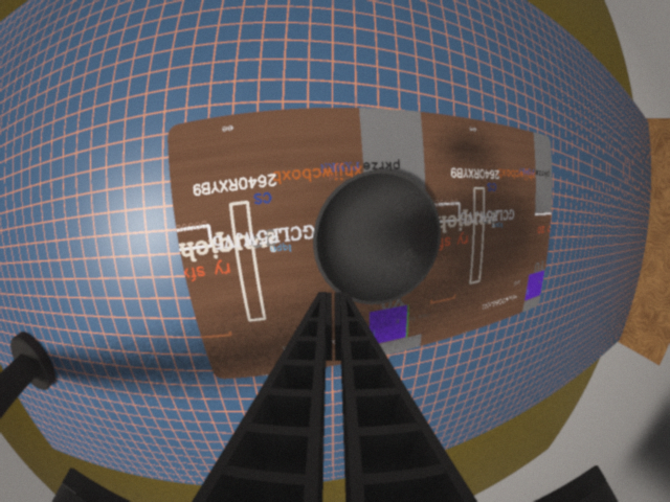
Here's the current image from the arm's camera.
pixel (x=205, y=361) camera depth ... 244 mm.
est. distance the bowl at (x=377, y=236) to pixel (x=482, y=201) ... 135 mm.
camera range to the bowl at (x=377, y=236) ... 247 mm.
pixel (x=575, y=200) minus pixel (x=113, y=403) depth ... 81 mm.
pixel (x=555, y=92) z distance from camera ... 261 mm.
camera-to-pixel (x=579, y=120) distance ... 283 mm.
